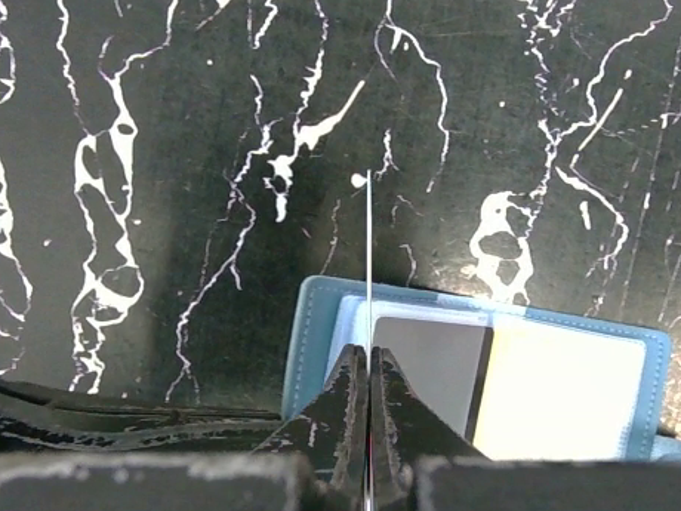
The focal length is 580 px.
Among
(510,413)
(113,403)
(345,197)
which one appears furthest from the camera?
(345,197)

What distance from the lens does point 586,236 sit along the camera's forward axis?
0.22 metres

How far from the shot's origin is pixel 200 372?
0.788ft

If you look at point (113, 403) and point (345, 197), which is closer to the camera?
point (113, 403)

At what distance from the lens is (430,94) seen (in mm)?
231

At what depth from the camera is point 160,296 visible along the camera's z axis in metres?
0.24

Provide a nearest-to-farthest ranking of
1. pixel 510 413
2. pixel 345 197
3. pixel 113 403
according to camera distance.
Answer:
pixel 113 403, pixel 510 413, pixel 345 197

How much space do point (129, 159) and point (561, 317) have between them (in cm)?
18.4

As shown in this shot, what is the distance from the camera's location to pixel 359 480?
0.07 m

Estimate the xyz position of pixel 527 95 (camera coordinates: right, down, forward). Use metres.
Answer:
(0.074, -0.063, 0.227)

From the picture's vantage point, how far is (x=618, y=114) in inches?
8.80

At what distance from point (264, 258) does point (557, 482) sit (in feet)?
0.69

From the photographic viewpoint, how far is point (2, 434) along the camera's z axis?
106 millimetres

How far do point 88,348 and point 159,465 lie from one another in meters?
0.23

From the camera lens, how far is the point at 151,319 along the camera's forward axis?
0.24 metres

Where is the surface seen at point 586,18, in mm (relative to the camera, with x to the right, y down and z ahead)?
(96, -92, 225)

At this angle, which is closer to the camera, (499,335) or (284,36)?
(499,335)

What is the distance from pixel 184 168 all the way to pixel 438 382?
0.434ft

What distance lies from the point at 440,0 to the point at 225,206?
118 millimetres

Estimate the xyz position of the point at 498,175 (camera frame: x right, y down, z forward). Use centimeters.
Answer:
(6.2, -3.1, 22.8)

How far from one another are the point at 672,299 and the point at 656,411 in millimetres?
44

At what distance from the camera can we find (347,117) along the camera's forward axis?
23.4 cm

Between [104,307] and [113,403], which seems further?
[104,307]
